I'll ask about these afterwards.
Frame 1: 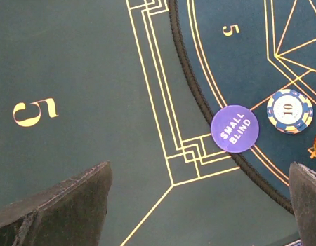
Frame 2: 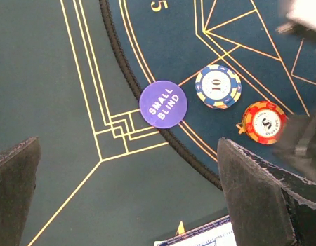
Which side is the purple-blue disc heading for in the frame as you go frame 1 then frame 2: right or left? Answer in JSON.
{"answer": "left"}
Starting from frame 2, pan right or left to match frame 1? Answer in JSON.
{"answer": "left"}
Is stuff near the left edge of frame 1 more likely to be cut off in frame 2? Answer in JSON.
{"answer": "yes"}
